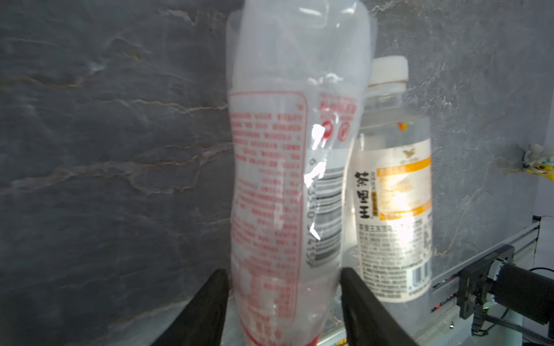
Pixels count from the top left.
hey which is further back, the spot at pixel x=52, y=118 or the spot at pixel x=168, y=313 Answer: the spot at pixel x=168, y=313
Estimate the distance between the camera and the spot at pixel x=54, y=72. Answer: approx. 7.7 cm
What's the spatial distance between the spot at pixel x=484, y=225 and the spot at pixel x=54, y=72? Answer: approx. 48.1 cm
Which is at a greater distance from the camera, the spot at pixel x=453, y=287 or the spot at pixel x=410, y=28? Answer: the spot at pixel x=453, y=287
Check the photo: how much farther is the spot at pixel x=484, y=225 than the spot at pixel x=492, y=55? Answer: approx. 4.9 cm
